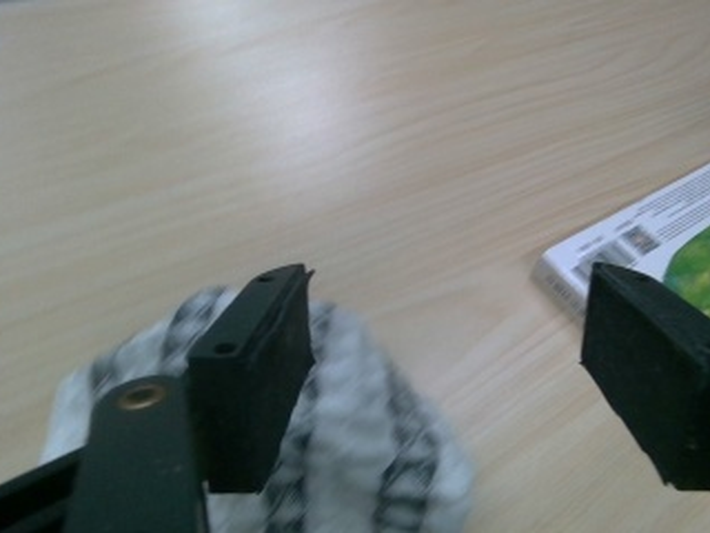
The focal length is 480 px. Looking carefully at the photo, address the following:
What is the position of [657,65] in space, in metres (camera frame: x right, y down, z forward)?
(0.226, -0.151, 0.337)

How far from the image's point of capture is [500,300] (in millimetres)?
206

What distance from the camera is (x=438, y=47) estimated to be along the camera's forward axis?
33.4 centimetres

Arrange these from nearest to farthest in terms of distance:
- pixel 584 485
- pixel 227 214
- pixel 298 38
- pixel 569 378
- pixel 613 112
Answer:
pixel 584 485 < pixel 569 378 < pixel 227 214 < pixel 613 112 < pixel 298 38

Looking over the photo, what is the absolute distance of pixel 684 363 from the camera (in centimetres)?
6.3

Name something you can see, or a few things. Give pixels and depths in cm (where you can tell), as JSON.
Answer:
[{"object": "book", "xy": [706, 223], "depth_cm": 22.0}, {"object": "cloth", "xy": [376, 467]}]

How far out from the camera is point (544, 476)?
16.2cm

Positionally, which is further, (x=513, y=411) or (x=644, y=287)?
(x=513, y=411)

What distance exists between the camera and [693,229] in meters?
0.217

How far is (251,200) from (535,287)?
140 mm

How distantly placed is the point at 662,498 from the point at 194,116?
0.926 feet

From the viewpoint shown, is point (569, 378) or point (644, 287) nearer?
point (644, 287)

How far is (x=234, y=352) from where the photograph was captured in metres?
0.067

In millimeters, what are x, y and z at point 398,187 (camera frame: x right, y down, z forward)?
(23, -41, 247)

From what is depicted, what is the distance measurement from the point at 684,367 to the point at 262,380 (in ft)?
0.199

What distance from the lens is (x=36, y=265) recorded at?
21.2 centimetres

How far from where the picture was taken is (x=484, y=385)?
7.17 inches

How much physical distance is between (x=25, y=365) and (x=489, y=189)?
0.214 metres
